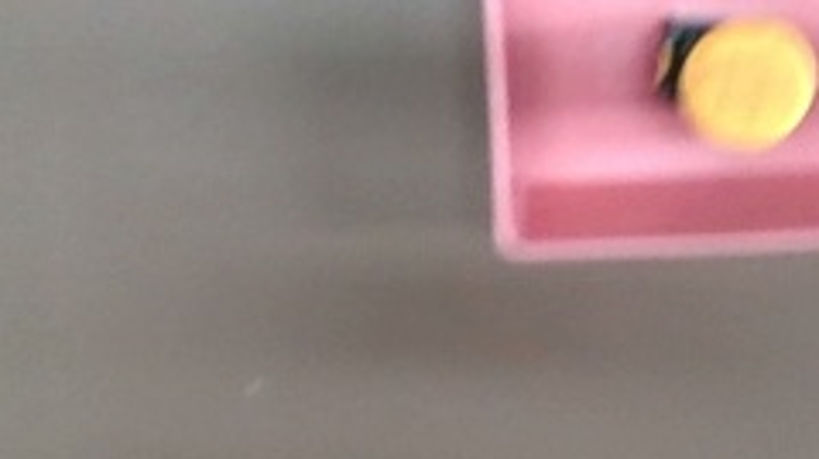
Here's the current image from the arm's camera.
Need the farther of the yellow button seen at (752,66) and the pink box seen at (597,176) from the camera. the pink box
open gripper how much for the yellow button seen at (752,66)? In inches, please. 1.6 in
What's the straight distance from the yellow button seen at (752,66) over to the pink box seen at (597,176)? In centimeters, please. 10.4 cm
